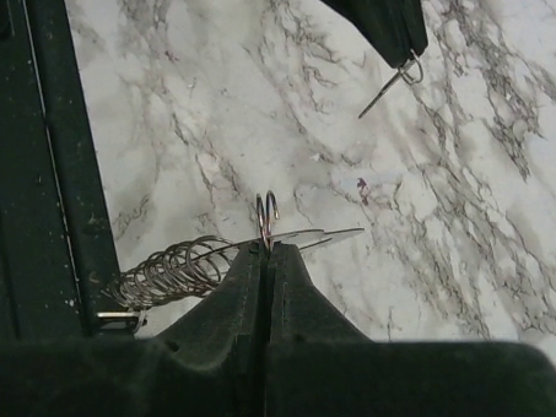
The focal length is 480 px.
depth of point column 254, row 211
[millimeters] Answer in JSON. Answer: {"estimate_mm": 394}
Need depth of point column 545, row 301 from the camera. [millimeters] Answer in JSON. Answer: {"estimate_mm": 424}
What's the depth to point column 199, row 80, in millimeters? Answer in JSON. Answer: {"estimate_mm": 416}
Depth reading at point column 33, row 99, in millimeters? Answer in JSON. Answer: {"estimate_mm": 385}
